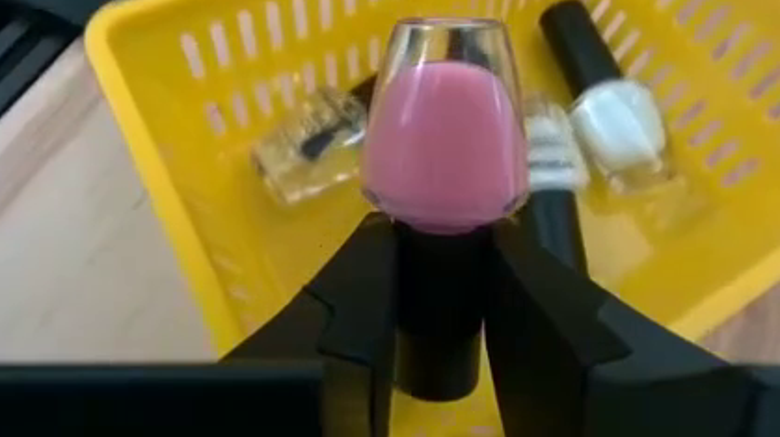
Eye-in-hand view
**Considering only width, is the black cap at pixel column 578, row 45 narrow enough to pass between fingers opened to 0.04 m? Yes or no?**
yes

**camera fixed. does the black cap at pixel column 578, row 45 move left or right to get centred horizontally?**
left

